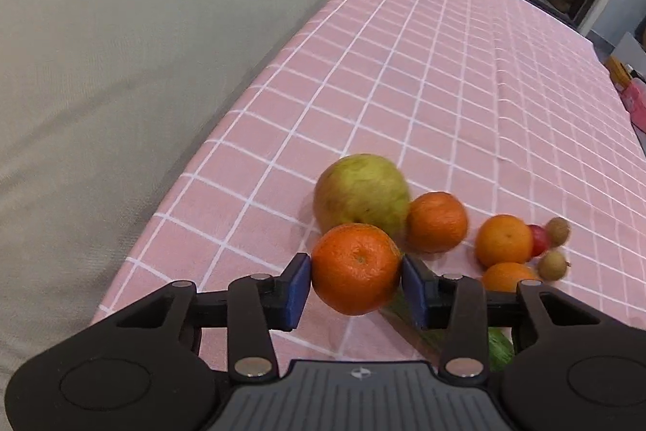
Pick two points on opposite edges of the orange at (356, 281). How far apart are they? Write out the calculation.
Actual size ≈ 3.7 cm
Opposite edges: (356, 223), (356, 315)
Size in the image = 315 − 223 = 92 px
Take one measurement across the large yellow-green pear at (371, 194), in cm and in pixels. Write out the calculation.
Actual size ≈ 5.8 cm
Opposite edges: (315, 191), (409, 197)
Size in the image = √((409 − 315)² + (197 − 191)²) = 94 px
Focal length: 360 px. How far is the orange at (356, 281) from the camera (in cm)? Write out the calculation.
Distance from the camera = focal length × actual size / size in the image = 360 × 3.7 / 92 = 14.5 cm
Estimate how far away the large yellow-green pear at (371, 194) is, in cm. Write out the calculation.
Distance from the camera = focal length × actual size / size in the image = 360 × 5.8 / 94 = 22.2 cm
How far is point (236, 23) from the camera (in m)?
0.394
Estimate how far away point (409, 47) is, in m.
0.445
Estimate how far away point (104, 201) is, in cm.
22.1
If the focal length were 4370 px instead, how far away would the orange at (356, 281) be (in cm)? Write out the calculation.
Distance from the camera = focal length × actual size / size in the image = 4370 × 3.7 / 92 = 175.8 cm
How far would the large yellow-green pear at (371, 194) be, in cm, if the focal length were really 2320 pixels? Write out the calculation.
Distance from the camera = focal length × actual size / size in the image = 2320 × 5.8 / 94 = 143.1 cm
